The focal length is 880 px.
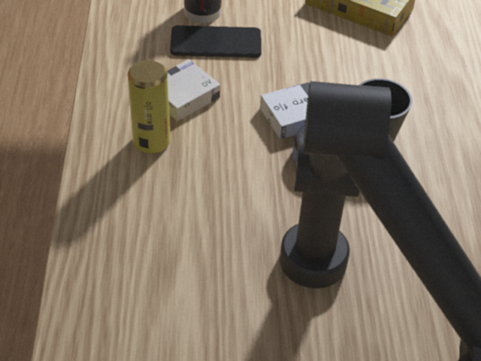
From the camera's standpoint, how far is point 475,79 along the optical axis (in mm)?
1379

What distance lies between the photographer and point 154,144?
1.229 meters

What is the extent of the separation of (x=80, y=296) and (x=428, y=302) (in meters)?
0.429

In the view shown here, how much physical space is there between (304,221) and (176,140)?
299 millimetres

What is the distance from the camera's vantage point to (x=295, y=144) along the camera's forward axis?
1225mm

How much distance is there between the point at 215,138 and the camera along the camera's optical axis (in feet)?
4.178

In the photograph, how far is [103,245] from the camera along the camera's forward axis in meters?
1.137

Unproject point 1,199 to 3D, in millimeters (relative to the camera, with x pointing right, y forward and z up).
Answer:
(-643, 2377, -52)

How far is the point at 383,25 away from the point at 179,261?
0.565 meters

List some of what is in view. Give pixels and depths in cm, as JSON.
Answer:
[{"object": "box", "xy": [189, 89], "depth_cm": 130.0}]

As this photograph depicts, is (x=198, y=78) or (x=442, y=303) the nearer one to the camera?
(x=442, y=303)

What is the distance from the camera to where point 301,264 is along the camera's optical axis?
1084mm

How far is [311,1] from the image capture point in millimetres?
1482

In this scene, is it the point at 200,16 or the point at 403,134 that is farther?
the point at 200,16

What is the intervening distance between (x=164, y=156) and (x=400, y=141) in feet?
1.124

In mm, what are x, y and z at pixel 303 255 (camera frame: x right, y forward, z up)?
(77, 1089, -92)

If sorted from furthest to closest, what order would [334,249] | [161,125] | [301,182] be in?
[161,125]
[334,249]
[301,182]

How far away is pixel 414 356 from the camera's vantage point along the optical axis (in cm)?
104.2
